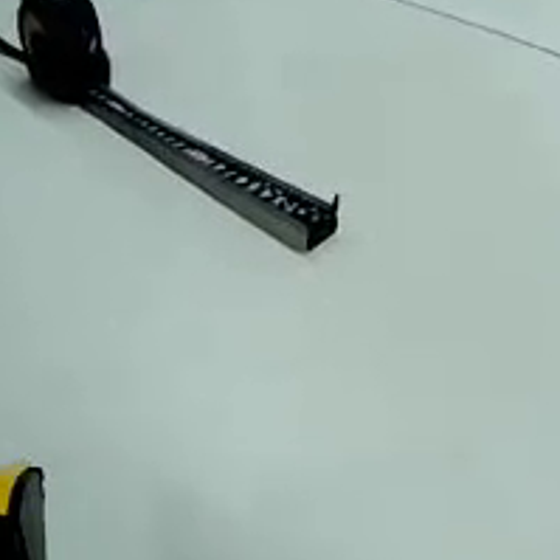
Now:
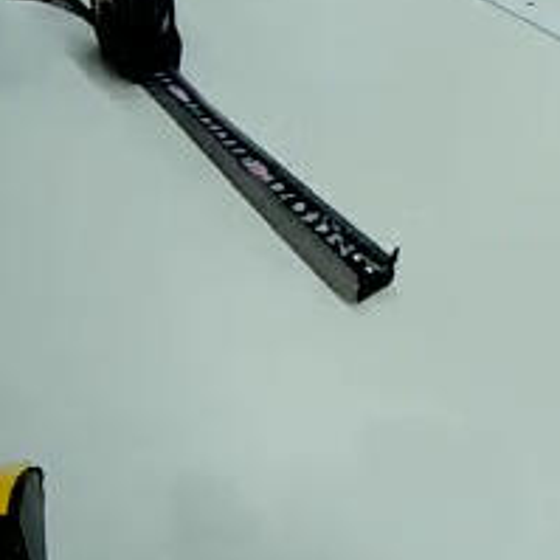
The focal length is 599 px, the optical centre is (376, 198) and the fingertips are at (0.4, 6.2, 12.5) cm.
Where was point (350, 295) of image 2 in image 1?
[300, 245]
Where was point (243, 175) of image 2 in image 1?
[184, 163]
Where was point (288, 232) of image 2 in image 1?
[233, 202]
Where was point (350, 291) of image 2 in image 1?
[299, 241]
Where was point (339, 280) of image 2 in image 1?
[287, 233]
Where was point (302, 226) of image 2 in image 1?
[247, 195]
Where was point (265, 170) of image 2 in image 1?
[205, 155]
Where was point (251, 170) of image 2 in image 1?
[192, 157]
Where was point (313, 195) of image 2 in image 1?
[254, 168]
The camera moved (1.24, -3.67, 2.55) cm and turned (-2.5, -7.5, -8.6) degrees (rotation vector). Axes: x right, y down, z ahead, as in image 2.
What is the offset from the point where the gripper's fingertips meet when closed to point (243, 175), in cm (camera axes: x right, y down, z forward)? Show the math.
Match in image 1: (184, 163)
Lens distortion: small
Without the rotation = (184, 163) rotated by (2.5, 7.5, 8.6) degrees = (276, 116)
Disparity in y = 116 - 175 = -59 px
Pixels from centre = 116 - 198 = -82 px
Depth = (focal length * move down - pixels from centre * move ahead) / disparity = (599 * (-3.67) - (-82) * 2.55) / (-59) = (-2198.33 - (-209.1)) / (-59) = -1989.23 / (-59) = 33.7 cm
Right of the camera = (x - centre x) * depth / focal length = (243 - 376) * 33.7 / 599 = -7.5 cm
Down from the camera = (y - centre y) * depth / focal length = (175 - 198) * 33.7 / 599 = -1.3 cm
Offset = (right, down, depth) - fingertips = (-7.5, -1.3, 33.7) - (0.4, 6.2, 12.5) = (-7.9, -7.5, 21.2) cm
Between the fingers? no
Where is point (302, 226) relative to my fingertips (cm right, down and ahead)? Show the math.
Match in image 1: (247, 195)
Lens distortion: small
Without the rotation = (247, 195) rotated by (2.5, 7.5, 8.6) degrees = (331, 156)
Disparity in y = 156 - 226 = -70 px
Pixels from centre = 156 - 198 = -42 px
Depth = (focal length * move down - pixels from centre * move ahead) / disparity = (599 * (-3.67) - (-42) * 2.55) / (-70) = (-2198.33 - (-107.1)) / (-70) = -2091.23 / (-70) = 29.9 cm
Right of the camera = (x - centre x) * depth / focal length = (302 - 376) * 29.9 / 599 = -3.7 cm
Down from the camera = (y - centre y) * depth / focal length = (226 - 198) * 29.9 / 599 = 1.4 cm
Offset = (right, down, depth) - fingertips = (-3.7, 1.4, 29.9) - (0.4, 6.2, 12.5) = (-4.1, -4.8, 17.4) cm
Between the fingers? no
